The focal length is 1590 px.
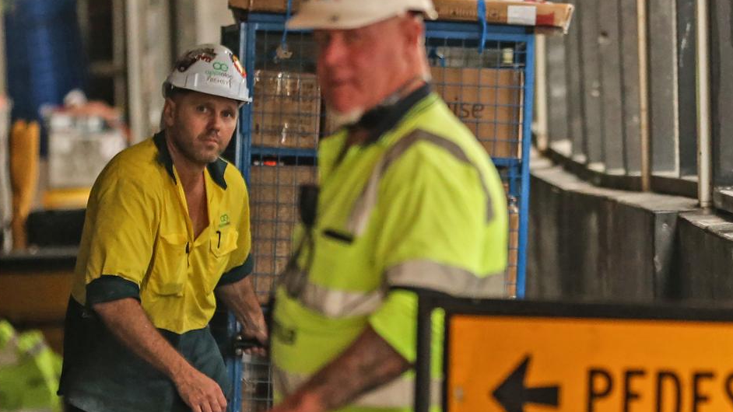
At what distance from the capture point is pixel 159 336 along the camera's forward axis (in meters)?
5.23

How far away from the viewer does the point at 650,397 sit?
11.1 ft

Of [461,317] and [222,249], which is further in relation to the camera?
[222,249]

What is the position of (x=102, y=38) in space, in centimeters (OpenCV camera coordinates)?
(-729, -463, 4368)

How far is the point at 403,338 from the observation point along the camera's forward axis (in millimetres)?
3385

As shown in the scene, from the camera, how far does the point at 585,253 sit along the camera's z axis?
10.3m

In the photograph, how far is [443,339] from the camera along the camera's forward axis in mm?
3366

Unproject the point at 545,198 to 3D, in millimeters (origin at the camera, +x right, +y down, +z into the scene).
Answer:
(1443, -60, 12885)

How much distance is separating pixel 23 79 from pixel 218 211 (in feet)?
112

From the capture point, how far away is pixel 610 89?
38.5 feet

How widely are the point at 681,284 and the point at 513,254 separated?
4.86 feet

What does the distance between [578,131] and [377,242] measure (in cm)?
1081

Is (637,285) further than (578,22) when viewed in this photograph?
No

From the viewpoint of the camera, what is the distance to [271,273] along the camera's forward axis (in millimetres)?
6417

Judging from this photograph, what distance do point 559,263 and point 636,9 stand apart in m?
2.37

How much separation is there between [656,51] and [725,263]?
10.7 ft

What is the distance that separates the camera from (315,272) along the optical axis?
12.0ft

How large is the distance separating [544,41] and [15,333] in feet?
21.7

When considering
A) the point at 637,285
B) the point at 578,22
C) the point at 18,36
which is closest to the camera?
the point at 637,285

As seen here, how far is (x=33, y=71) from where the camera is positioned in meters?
39.0

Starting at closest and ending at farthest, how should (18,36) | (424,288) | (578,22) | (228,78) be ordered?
1. (424,288)
2. (228,78)
3. (578,22)
4. (18,36)

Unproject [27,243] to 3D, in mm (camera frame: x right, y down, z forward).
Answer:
(-3105, 346, 14487)

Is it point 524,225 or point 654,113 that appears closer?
point 524,225
